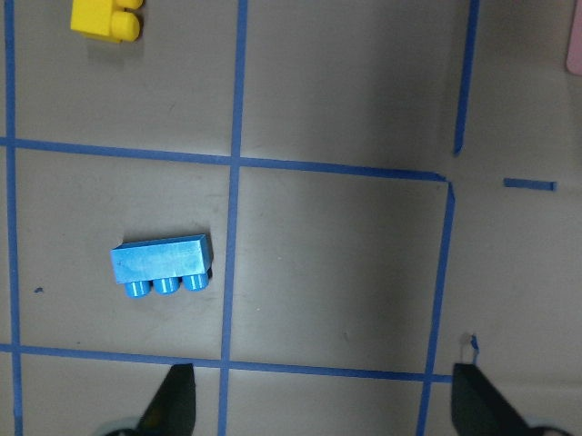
<question>What depth does the camera see pixel (247, 146) at? (Unit: cm) Format: JSON</question>
<answer>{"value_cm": 45.6}</answer>
<question>Let me know the depth of pixel (227, 355). (Unit: cm) Format: JSON</question>
<answer>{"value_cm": 49.1}</answer>
<question>Range to pixel (21, 100)? (Unit: cm) Format: JSON</question>
<answer>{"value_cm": 44.4}</answer>
<question>Check: pixel (317, 128) nearer than 90 cm to camera? Format: JSON</question>
<answer>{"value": true}</answer>
